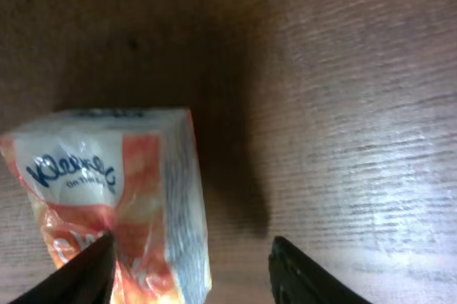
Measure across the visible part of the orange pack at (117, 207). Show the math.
Physical span ≈ 5.5 cm
Edges: (35, 214), (202, 201)
Apparent span = sqrt((202 - 35)^2 + (214 - 201)^2) = 168 px
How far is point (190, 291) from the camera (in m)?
0.094
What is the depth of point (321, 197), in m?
0.093
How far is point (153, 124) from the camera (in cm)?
7.8
